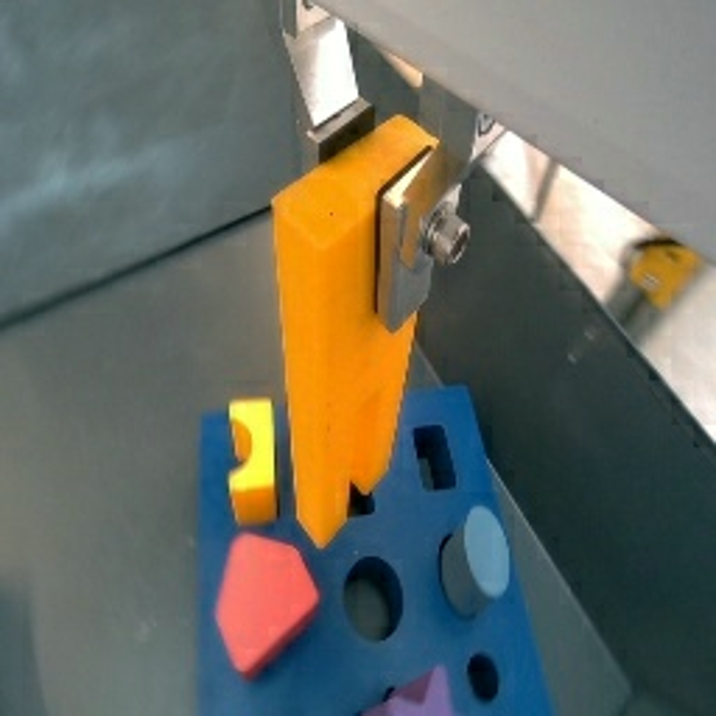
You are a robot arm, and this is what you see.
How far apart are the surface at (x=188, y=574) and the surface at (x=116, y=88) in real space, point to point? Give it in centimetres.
36cm

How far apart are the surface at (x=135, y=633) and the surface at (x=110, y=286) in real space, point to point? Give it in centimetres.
26cm

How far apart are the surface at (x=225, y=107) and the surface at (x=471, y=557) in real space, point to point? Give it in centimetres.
43cm

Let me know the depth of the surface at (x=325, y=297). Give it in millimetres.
128mm

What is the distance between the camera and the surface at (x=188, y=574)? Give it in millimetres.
344mm

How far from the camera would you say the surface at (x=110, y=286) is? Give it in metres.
0.45m

